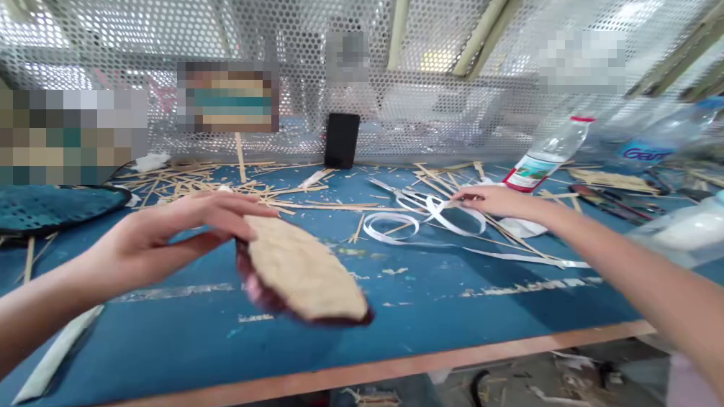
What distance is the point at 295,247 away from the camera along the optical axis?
228 millimetres

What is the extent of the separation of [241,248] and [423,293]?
24.5cm

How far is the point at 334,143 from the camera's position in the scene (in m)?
0.573

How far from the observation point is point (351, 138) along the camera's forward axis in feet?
1.909

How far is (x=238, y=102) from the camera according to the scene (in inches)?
17.35

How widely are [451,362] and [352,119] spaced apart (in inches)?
23.21

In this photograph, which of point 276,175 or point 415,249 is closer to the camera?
point 415,249

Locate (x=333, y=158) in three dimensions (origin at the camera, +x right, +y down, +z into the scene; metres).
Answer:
(-0.076, -0.147, 0.584)

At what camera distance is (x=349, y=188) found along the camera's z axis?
52.2 centimetres

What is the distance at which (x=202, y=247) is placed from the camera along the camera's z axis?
5.93 inches

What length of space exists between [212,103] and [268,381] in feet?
1.830

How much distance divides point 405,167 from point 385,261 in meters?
0.421

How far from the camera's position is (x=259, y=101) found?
1.498ft

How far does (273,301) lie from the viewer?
131 mm

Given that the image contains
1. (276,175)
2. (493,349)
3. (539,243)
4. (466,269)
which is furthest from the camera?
(276,175)

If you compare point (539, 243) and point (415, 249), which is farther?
point (539, 243)

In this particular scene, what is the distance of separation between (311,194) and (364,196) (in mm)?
113

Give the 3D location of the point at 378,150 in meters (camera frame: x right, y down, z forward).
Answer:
(0.045, -0.218, 0.768)

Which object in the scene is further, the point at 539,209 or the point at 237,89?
the point at 237,89

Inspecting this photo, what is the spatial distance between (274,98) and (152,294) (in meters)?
0.494

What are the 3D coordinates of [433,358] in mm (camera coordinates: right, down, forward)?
(72, 208, 225)

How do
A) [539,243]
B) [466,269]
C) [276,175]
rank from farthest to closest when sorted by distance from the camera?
[276,175]
[539,243]
[466,269]

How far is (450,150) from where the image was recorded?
825 millimetres
